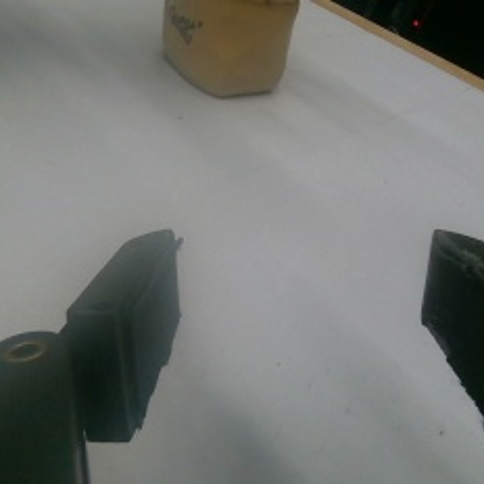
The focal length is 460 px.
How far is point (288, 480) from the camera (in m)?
0.126
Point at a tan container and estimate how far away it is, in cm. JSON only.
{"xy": [226, 36], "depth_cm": 25.1}
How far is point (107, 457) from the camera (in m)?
0.120
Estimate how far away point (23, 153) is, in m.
0.201
